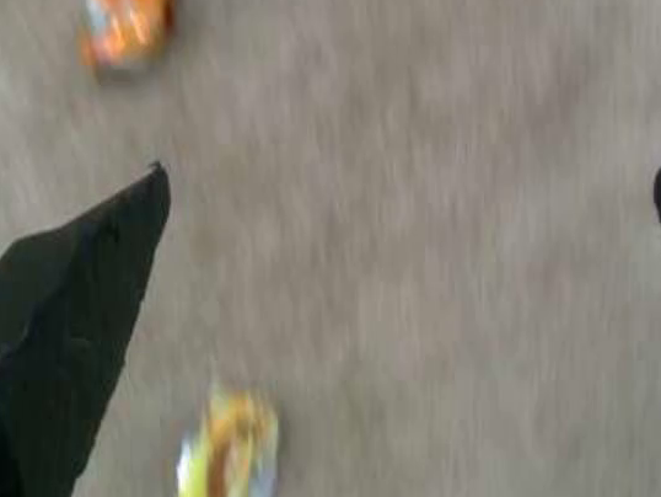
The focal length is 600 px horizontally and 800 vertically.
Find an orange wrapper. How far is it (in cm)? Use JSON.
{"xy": [130, 7], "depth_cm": 41.8}
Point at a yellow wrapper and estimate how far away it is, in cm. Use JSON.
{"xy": [225, 489], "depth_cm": 32.0}
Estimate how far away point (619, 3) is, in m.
0.38
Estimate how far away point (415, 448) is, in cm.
32.2
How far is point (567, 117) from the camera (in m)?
0.36
